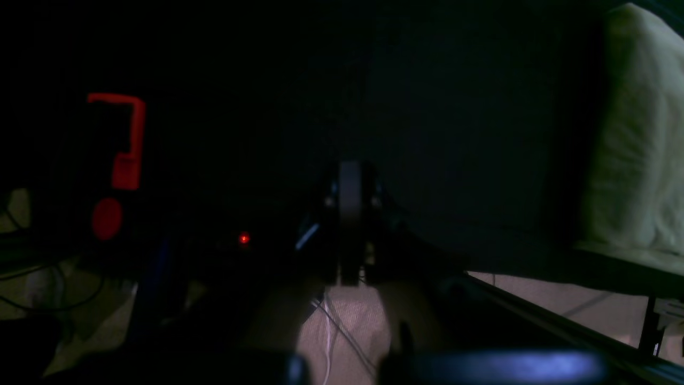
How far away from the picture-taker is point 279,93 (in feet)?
0.622

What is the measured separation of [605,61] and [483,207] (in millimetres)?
147

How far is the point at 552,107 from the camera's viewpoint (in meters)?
0.206

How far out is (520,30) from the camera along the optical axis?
0.205 m

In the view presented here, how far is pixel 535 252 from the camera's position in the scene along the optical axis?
0.201 m

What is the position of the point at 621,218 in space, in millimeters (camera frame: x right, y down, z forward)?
(192, 16, 201)

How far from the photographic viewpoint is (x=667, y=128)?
212mm

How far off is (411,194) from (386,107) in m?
0.061

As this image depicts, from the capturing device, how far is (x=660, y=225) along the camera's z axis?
0.207m

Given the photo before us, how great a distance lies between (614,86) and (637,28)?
1.97 inches

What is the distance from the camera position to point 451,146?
198mm

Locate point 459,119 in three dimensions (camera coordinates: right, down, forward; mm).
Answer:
(77, -52, 199)

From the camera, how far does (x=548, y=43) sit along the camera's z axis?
0.679ft

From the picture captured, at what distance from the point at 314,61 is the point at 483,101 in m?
0.119

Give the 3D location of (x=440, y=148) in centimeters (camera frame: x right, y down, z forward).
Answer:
(6.3, -3.2, 19.7)

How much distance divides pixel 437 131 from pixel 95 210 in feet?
0.647

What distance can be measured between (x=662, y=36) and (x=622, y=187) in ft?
0.433

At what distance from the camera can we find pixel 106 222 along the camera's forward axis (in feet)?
0.461
